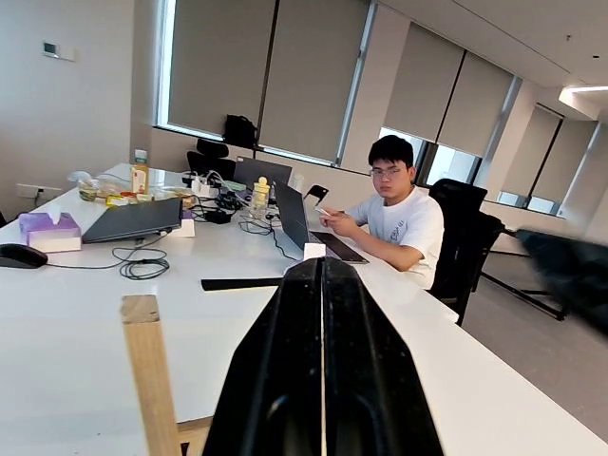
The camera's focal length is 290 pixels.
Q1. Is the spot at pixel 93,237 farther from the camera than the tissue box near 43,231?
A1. Yes.

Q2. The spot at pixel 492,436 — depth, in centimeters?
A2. Its depth is about 44.8 cm.

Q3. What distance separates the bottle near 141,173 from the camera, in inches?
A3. Roughly 44.3 in.

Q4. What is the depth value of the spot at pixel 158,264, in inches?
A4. Its depth is about 27.8 in.

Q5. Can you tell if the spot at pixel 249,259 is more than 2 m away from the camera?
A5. No.

